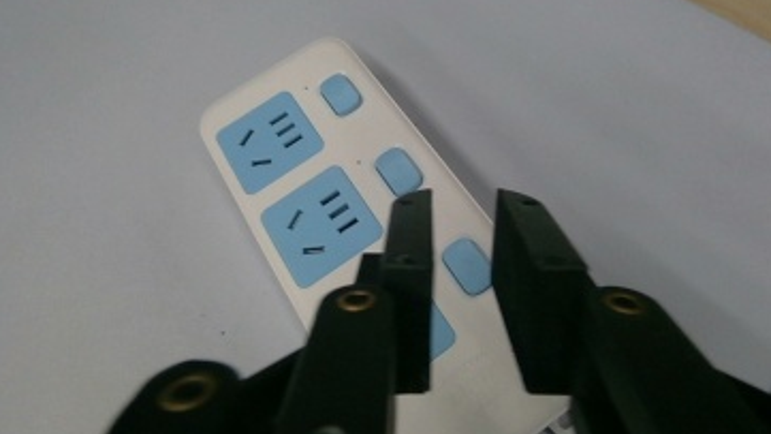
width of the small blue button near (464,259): 1 cm
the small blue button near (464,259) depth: 15 cm
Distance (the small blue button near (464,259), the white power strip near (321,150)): 7 cm
